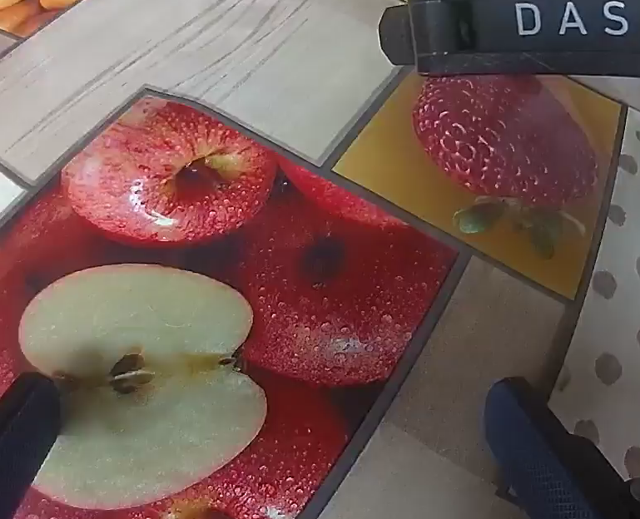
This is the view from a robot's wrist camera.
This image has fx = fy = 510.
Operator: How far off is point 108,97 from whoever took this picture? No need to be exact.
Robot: 16 cm
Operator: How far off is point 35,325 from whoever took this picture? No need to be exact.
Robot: 12 cm
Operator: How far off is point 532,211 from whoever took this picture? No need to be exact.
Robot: 15 cm
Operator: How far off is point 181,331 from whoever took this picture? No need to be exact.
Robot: 12 cm
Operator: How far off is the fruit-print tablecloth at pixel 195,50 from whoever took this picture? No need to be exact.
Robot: 18 cm
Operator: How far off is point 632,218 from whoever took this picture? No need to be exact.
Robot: 15 cm
